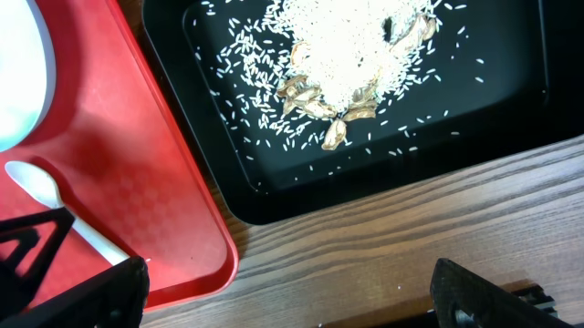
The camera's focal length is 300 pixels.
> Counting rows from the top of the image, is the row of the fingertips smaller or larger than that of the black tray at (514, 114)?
The row number is larger for the fingertips.
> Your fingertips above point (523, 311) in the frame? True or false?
True.
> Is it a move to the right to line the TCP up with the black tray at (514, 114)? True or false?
True.
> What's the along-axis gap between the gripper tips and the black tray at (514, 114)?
It's 15.1 cm.
